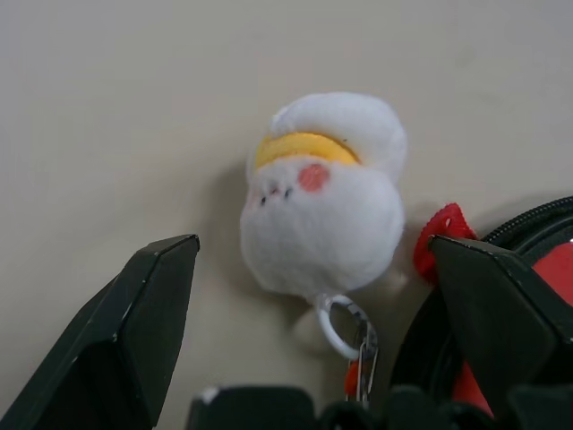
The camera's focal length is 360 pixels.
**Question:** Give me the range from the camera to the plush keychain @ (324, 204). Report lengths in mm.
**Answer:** 95 mm.

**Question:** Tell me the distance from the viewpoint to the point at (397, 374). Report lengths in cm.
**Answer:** 10.6 cm.

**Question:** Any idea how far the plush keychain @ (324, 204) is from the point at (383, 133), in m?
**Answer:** 0.031 m.

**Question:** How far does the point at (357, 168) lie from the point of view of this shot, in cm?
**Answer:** 10.1 cm.

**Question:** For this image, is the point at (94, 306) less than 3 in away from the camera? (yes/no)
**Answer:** Yes.

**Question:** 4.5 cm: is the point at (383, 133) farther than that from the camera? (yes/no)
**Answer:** Yes.

